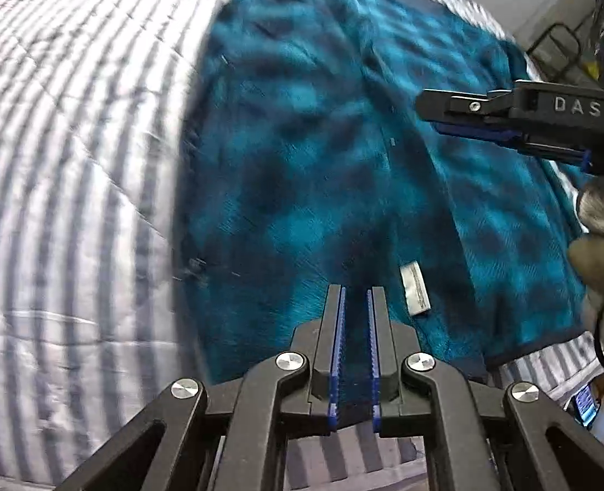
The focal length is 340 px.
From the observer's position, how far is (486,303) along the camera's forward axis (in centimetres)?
21.1

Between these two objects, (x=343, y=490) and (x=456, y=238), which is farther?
(x=456, y=238)

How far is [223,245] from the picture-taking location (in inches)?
6.62

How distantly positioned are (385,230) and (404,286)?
35mm

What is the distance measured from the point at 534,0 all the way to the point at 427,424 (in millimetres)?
2431

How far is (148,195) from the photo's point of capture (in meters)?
0.17

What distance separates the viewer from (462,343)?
183 millimetres

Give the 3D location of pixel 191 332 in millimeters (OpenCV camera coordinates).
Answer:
(-55, 43, 154)

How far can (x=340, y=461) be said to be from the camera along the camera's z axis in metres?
0.15

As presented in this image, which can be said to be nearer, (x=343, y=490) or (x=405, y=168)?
(x=343, y=490)

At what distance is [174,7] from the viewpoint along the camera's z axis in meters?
0.24

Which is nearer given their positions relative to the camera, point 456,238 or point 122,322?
point 122,322

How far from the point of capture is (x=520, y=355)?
20.1 cm

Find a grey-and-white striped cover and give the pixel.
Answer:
[42, 149]

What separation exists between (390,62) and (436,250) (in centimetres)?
21.7

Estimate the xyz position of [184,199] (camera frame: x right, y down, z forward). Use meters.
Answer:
(-0.067, -0.024, 0.180)

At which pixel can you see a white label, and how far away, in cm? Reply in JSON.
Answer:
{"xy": [413, 288], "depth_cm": 18.8}

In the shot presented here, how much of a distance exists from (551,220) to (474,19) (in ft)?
1.62

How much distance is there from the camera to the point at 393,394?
2.88 inches
